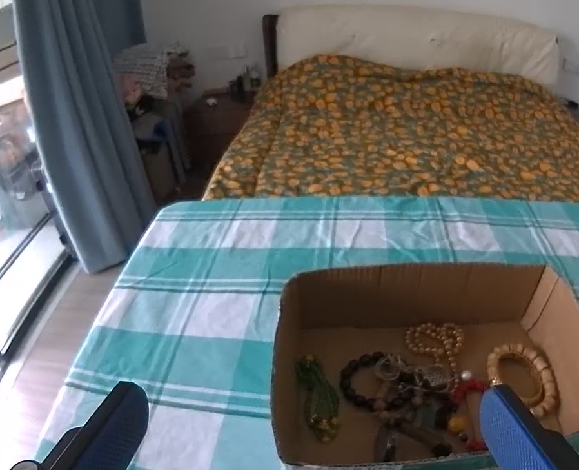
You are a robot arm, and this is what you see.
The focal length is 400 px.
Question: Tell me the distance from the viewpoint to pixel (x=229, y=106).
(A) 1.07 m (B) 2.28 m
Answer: B

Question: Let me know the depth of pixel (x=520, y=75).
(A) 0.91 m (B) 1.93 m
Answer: B

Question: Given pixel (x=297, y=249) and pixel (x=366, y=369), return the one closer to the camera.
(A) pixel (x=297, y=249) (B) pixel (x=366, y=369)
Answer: B

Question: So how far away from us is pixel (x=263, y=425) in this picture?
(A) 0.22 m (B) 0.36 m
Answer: B

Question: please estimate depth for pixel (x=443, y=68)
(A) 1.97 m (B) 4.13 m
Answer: A

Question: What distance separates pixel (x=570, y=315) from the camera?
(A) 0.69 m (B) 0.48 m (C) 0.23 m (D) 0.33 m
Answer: D

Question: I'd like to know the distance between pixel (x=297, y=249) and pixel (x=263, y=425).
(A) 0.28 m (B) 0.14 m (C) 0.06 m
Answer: A

